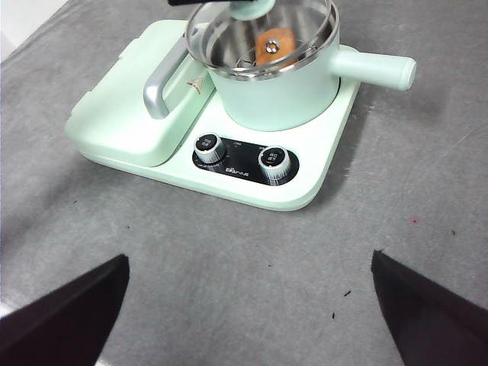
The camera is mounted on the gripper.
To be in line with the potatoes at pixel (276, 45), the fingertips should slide 0.027 metres to the right.
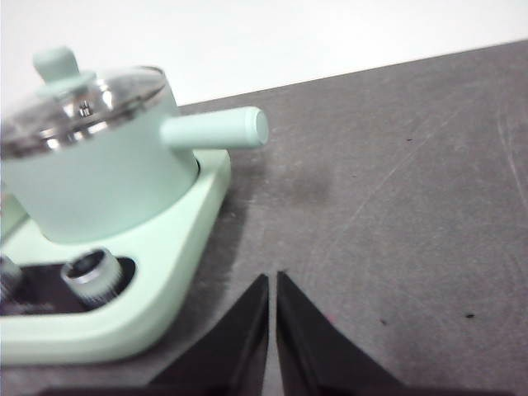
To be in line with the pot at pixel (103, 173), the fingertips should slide 0.124 metres to the left.
